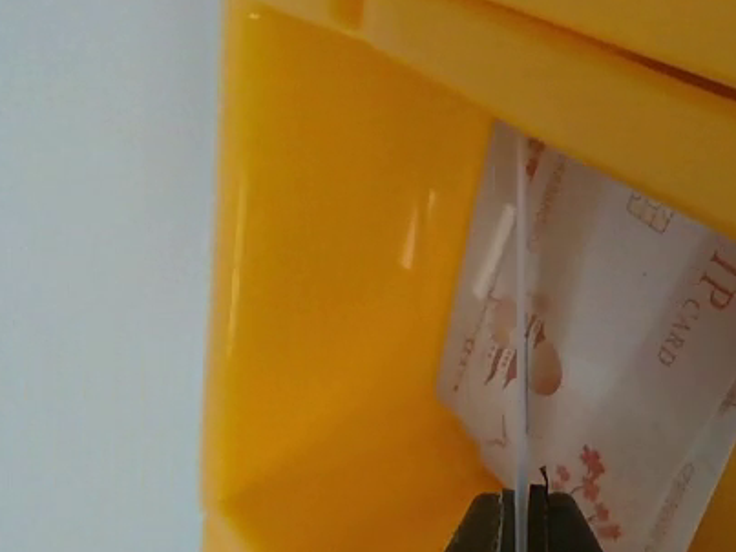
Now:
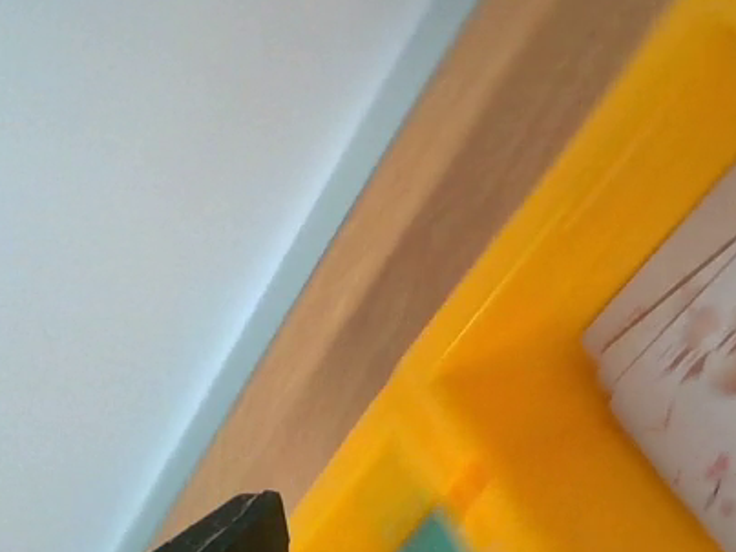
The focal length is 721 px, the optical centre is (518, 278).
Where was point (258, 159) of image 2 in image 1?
[176, 322]
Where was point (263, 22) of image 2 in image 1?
[106, 197]
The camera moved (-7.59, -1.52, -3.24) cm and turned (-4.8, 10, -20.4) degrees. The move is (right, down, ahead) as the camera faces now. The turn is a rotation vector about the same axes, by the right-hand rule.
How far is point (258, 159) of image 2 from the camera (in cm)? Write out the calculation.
Match in image 1: (176, 322)
Lens distortion: small
Corrected for the turn = (176, 322) rotated by (4.8, -10, 20.4) degrees = (24, 104)
Shift in x = 24 - 258 = -234 px
Pixels from centre = 24 - 518 = -494 px
Depth = (focal length × move right - pixels from centre × move ahead) / shift = (721 × (-7.59) - (-494) × (-3.24)) / (-234) = (-5472.39 - 1600.56) / (-234) = -7072.95 / (-234) = 30.2 cm
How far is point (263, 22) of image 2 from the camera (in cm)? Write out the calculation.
Match in image 1: (106, 197)
Lens distortion: small
Corrected for the turn = (106, 197) rotated by (4.8, -10, 20.4) degrees = (-14, -62)
Shift in x = -14 - 263 = -277 px
Pixels from centre = -14 - 518 = -532 px
Depth = (focal length × move right - pixels from centre × move ahead) / shift = (721 × (-7.59) - (-532) × (-3.24)) / (-277) = (-5472.39 - 1723.68) / (-277) = -7196.07 / (-277) = 26.0 cm
